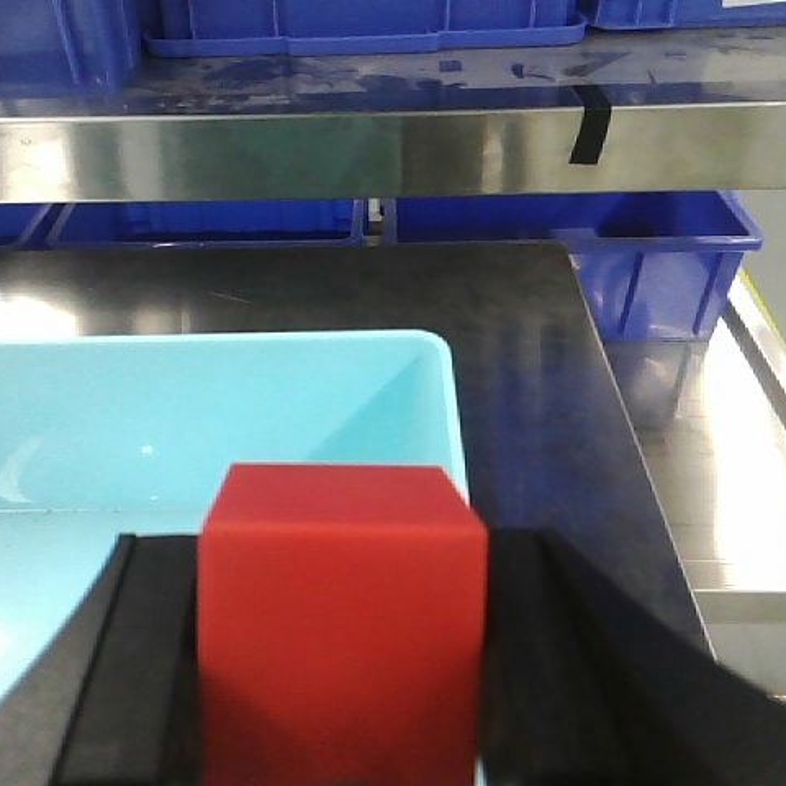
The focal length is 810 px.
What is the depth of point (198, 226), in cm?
122.9
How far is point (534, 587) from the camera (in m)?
0.094
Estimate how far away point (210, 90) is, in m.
0.565
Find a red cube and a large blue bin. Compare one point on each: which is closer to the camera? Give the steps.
Red cube: at (341, 573), depth ~ 9.0 cm
Large blue bin: at (195, 25), depth ~ 65.5 cm
Depths: 9.0 < 65.5
Closer: red cube
